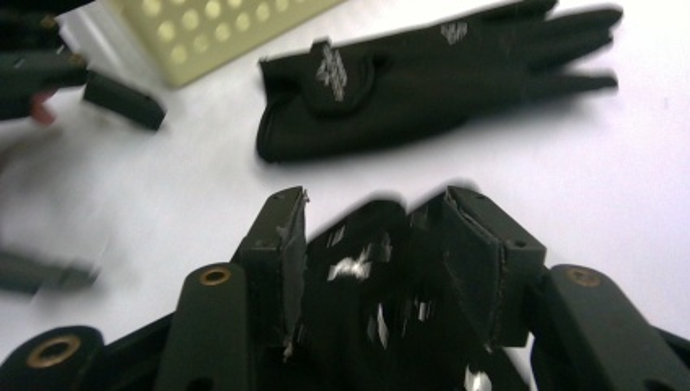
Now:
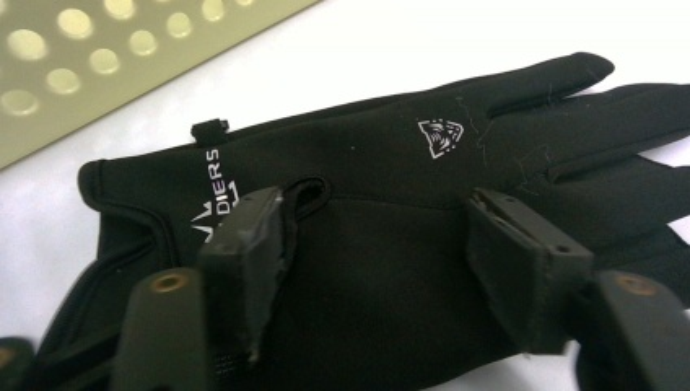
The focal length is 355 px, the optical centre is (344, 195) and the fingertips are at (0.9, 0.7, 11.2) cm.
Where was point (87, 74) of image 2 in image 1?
[253, 18]
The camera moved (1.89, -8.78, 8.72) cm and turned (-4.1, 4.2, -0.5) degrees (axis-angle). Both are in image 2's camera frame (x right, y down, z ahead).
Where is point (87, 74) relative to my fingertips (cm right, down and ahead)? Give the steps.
Same point in image 1: (253, 18)
Lens distortion: small
With the camera's turn undone = (253, 18) rotated by (4.1, -4.2, 0.5) degrees = (222, -20)
Shift in x = 222 - 87 = 135 px
Pixels from centre = 222 - 344 = -122 px
Depth = (focal length * move right - pixels from centre * move ahead) / shift = (355 * 1.89 - (-122) * 8.72) / 135 = (670.95 - (-1063.84)) / 135 = 1734.79 / 135 = 12.9 cm
Right of the camera = (x - centre x) * depth / focal length = (87 - 344) * 12.9 / 355 = -9.3 cm
Down from the camera = (y - centre y) * depth / focal length = (74 - 195) * 12.9 / 355 = -4.4 cm
Offset = (right, down, depth) - fingertips = (-9.3, -4.4, 12.9) - (0.9, 0.7, 11.2) = (-10.2, -5.1, 1.7) cm
Would the fingertips close on that exact spot? no
